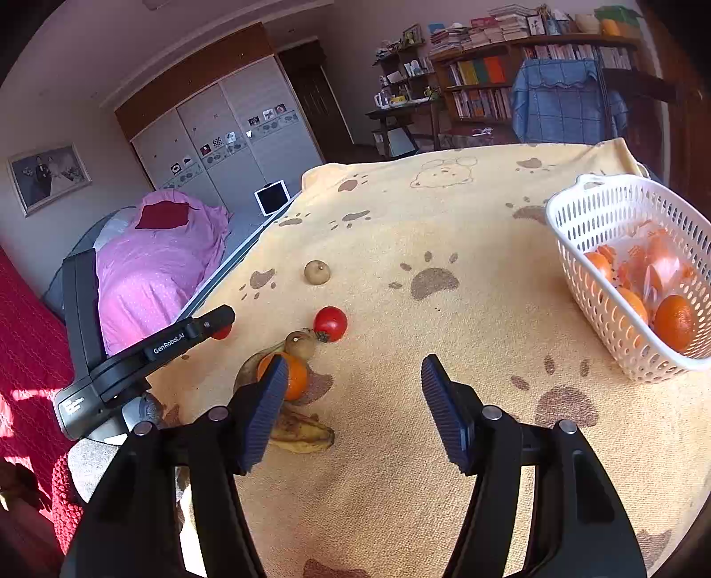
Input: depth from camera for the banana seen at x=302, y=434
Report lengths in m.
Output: 0.154
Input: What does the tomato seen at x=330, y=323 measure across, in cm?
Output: 2.8
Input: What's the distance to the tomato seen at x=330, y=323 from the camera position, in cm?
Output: 22.1
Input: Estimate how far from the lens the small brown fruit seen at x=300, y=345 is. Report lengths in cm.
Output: 21.3
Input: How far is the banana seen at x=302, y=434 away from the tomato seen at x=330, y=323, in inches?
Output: 3.7
